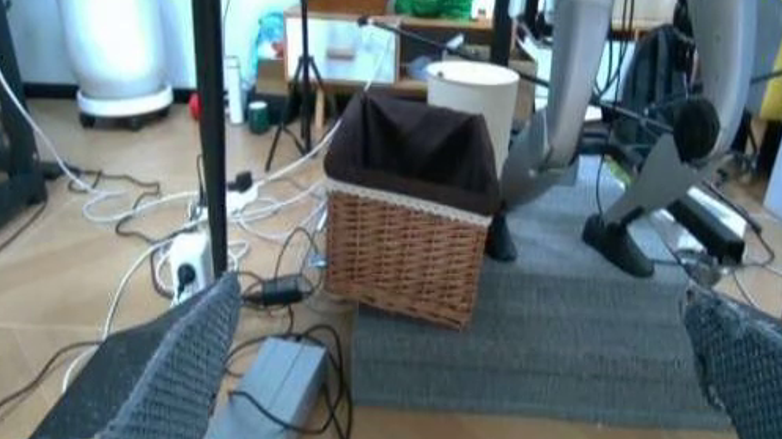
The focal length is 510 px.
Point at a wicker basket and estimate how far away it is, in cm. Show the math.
Position in the image: (403, 252)
Edges: (327, 236), (478, 274)
Span in the image = √((478 - 327)² + (274 - 236)²) = 156 px
True span ≈ 28.7 cm
Distance from the camera = focal length × true span / span in the image = 510 × 28.7 / 156 = 93.8 cm
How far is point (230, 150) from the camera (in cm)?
207.5
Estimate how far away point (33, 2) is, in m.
2.406
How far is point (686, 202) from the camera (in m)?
1.440
